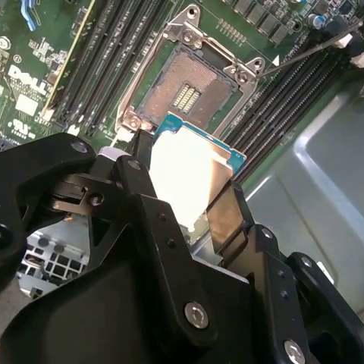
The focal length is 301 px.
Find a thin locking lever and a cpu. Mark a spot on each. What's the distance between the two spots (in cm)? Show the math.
Thin locking lever: pixel (319, 48), depth ≈ 16.0 cm
Cpu: pixel (188, 171), depth ≈ 14.3 cm
Difference in the image plane ≈ 9.8 cm
Depth difference = 16.0 - 14.3 = 1.7 cm
Straight-line distance = sqrt(difference in the image plane^2 + depth difference^2) = sqrt(9.8^2 + 1.7^2) = 9.9 cm
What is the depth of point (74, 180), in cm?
9.7
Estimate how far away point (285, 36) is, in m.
0.195
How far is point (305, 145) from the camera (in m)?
0.230
